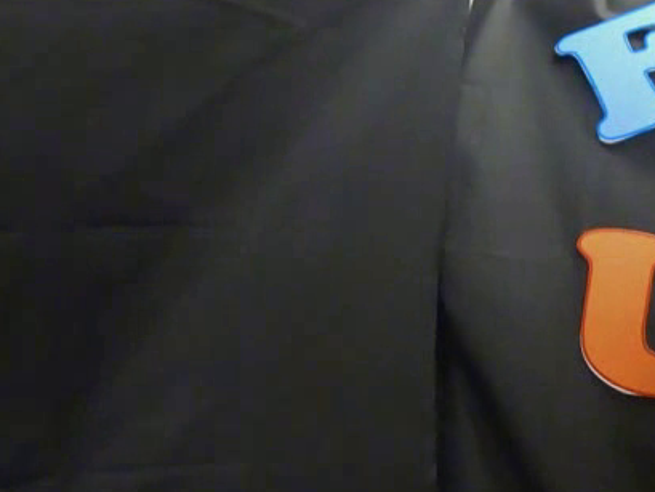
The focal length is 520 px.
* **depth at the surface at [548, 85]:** 860 millimeters.
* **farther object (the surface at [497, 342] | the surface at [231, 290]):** The surface at [497, 342].
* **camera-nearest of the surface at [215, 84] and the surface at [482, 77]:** The surface at [215, 84].
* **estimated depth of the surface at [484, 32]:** 961 millimeters.
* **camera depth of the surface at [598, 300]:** 724 millimeters.
